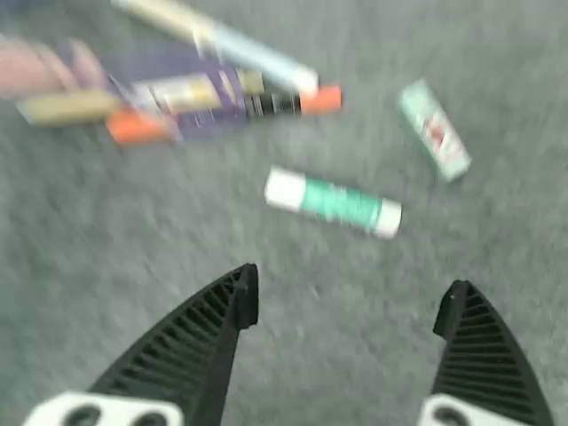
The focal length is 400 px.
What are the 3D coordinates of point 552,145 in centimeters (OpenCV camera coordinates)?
(16.5, -4.4, 25.7)

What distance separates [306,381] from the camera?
9.86 inches

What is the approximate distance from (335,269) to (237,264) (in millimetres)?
61

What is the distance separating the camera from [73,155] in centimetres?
24.4

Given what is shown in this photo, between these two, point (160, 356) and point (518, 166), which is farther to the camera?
point (518, 166)

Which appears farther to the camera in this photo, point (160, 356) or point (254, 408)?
point (254, 408)

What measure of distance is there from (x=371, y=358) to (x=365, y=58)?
18.9 centimetres

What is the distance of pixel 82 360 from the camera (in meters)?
0.245

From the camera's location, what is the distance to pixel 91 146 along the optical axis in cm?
24.5

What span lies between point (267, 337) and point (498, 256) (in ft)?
0.507

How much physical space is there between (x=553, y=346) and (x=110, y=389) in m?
0.276

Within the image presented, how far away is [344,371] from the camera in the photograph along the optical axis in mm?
251

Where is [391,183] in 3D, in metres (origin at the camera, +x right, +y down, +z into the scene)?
(0.062, -0.019, 0.252)

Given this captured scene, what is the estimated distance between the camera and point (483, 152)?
25.5 centimetres

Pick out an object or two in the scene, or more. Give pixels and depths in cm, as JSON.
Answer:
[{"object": "green-and-white glue stick", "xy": [333, 202], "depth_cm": 23.5}, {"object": "orange-capped marker", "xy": [275, 105], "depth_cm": 24.6}, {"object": "small green eraser", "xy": [435, 130], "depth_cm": 23.9}, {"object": "pale long pen", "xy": [223, 40], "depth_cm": 24.2}]

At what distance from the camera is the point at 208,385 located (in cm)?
8.4

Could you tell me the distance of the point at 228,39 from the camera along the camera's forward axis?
242 millimetres
